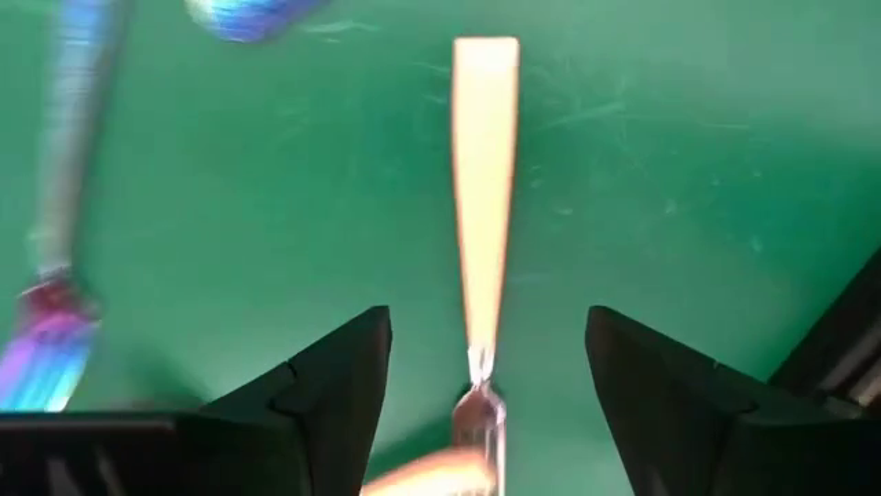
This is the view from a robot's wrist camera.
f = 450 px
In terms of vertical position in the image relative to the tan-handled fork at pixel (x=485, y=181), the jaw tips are further down.
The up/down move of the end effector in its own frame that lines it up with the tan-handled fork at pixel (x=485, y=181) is 2.4 centimetres up.
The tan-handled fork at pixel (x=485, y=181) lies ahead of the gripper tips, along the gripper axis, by 5.5 centimetres.
